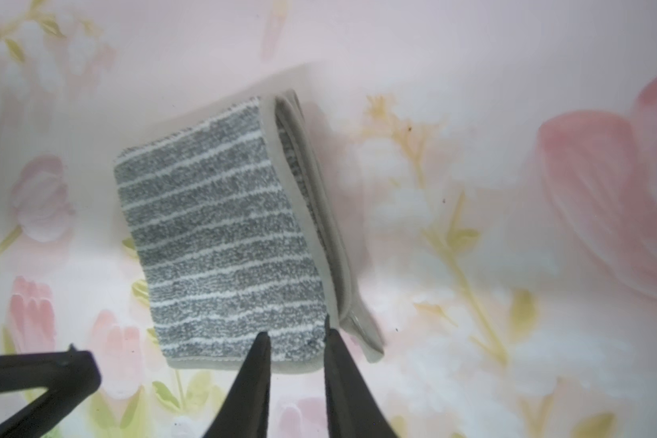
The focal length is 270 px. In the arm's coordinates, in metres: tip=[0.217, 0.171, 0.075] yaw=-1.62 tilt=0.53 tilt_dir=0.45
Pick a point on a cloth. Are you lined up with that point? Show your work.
Cloth: pixel (222, 192)
Where the gripper would land: (324, 290)
Gap right in the picture ≈ -0.060 m
Gap up in the picture ≈ 0.051 m
Picture right, in the arm's axes = (cos(yaw), sin(yaw)) = (cos(-1.62), sin(-1.62)) = (-0.049, -0.999)
Picture up, in the arm's axes = (-sin(yaw), cos(yaw)) = (0.999, -0.049)
Move = gap right × picture right + gap up × picture up = -0.060 × (-0.049, -0.999) + 0.051 × (0.999, -0.049) = (0.054, 0.057) m
Goal = tip + move = (0.217, 0.171) + (0.054, 0.057) = (0.271, 0.228) m
Distance to move = √(0.054² + 0.057²) = 0.079 m
Lined up (within 0.02 m)? 0.079 ≥ 0.02, so no
